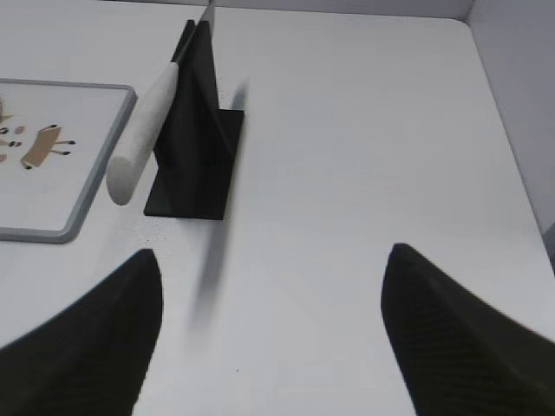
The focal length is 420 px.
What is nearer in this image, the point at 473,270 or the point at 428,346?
the point at 428,346

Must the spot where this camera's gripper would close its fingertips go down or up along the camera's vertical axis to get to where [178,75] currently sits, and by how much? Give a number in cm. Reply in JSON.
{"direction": "up", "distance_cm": 12.3}

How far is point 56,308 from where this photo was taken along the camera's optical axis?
14.41 inches

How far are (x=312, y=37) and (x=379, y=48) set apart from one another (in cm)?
9.5

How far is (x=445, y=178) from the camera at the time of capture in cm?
45.9

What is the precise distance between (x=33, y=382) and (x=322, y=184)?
0.399m

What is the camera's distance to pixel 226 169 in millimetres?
458

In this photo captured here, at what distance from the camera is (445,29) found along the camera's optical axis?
629 millimetres

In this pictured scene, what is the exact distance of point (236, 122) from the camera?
0.504 m

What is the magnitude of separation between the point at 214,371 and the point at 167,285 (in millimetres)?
87

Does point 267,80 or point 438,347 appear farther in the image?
point 267,80

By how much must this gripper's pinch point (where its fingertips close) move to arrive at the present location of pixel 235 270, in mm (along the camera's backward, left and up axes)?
(-269, 39, -47)

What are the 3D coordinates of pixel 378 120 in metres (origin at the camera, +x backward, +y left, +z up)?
(-0.511, -0.119, 0.085)

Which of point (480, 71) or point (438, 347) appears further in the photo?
point (480, 71)

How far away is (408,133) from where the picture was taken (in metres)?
0.499

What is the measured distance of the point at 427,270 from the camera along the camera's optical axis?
101mm

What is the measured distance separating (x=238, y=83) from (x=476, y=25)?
14.00 inches

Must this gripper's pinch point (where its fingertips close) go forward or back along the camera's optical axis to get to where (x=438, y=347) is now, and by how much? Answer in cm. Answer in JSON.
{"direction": "back", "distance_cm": 3.3}

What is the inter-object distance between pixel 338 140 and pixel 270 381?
271mm

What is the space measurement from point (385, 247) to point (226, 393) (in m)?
0.191

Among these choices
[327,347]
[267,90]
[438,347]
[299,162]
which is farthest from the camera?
[267,90]

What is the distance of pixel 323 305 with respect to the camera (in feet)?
1.216

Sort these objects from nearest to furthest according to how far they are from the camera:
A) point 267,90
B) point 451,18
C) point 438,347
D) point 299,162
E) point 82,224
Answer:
point 438,347 → point 82,224 → point 299,162 → point 267,90 → point 451,18

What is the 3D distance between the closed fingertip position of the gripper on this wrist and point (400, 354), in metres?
0.038

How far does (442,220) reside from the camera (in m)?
0.426

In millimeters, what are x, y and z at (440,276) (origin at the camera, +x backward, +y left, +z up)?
(-99, -37, -19)

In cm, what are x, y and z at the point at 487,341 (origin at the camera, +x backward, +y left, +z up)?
(-7.4, -3.6, -2.6)
